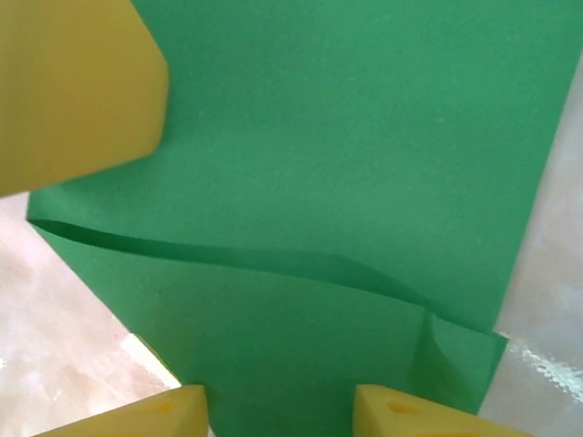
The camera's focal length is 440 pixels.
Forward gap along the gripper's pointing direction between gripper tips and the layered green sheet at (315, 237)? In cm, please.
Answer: 2.4 cm
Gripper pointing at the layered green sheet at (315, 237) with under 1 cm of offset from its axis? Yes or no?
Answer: no
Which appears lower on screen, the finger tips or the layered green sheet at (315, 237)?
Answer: the finger tips
